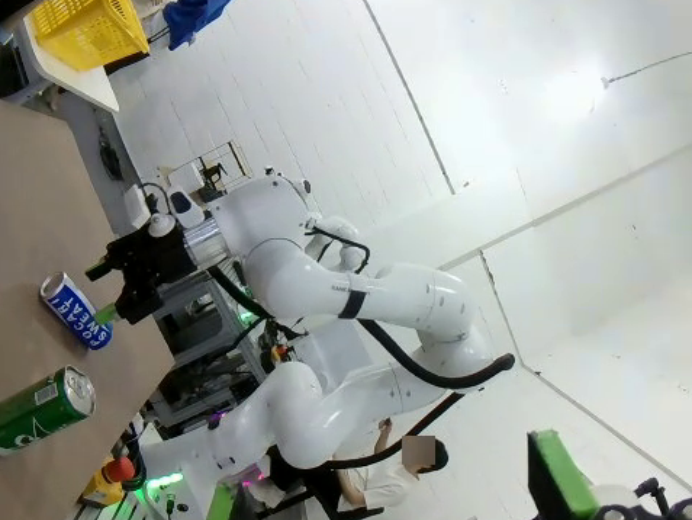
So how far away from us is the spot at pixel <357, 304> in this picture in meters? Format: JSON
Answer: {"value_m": 0.75}
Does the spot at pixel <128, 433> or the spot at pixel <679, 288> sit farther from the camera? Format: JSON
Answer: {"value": "spot at pixel <679, 288>"}
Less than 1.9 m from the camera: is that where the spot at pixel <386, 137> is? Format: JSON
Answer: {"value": false}
